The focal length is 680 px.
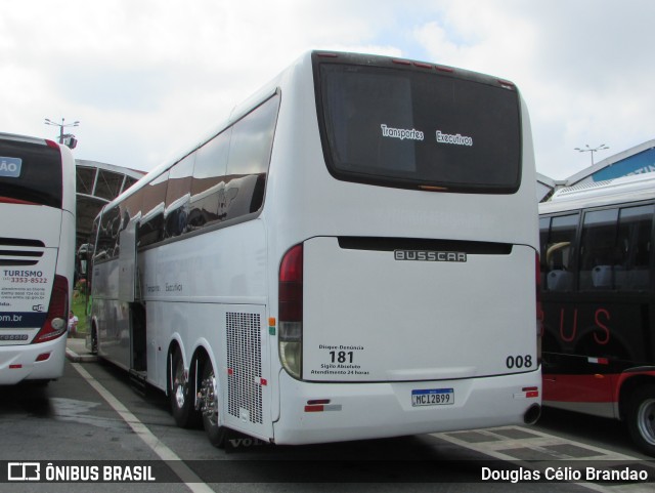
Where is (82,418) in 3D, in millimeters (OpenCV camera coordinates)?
(-3108, 2180, 8625)

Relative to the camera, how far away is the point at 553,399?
334 inches

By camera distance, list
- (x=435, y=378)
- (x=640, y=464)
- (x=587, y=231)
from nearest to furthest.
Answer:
(x=435, y=378) → (x=640, y=464) → (x=587, y=231)

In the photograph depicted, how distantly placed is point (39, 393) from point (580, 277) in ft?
26.9

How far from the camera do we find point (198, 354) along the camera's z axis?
7.44 metres

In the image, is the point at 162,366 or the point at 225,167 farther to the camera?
the point at 162,366

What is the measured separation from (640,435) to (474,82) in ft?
13.5

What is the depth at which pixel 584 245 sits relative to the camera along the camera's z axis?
8.19 meters

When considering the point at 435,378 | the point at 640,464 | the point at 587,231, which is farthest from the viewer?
the point at 587,231

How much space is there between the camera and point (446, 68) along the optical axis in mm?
6141

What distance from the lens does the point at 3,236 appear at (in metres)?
8.46

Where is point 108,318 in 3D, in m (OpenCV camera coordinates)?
(-4.13, 1.35, 12.84)

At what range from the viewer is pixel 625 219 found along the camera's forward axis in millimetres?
7629

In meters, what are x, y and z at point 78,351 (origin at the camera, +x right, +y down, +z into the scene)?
(-6.68, 2.80, 18.22)

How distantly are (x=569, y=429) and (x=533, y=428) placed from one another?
1.56 ft

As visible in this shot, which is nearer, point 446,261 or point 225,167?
point 446,261

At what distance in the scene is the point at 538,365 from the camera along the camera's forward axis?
6.15m

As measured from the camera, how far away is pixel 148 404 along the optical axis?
998 centimetres

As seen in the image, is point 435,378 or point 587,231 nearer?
point 435,378

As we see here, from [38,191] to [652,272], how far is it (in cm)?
740

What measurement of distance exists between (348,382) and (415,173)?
1.83 m

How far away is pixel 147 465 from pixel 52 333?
10.4 ft

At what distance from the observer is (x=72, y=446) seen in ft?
23.0
